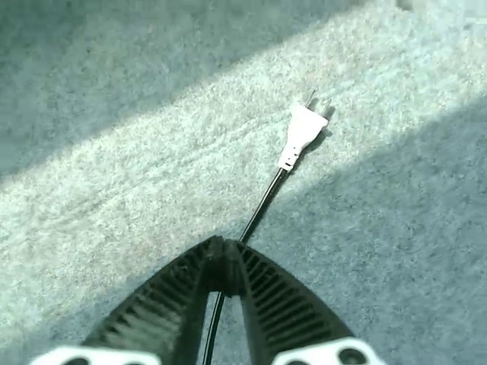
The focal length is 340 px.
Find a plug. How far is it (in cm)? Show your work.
Position in the image: (307, 125)
Endpoints: (290, 122), (313, 140)
Span in pixels = sqrt((313 - 290)**2 + (140 - 122)**2) = 29 px
True span ~ 2.0 cm
Distance = focal length * true span / span in pixels = 340 * 2.0 / 29 = 23.4 cm
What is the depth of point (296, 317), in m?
0.09
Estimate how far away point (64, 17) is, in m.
0.22
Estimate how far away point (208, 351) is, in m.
0.20
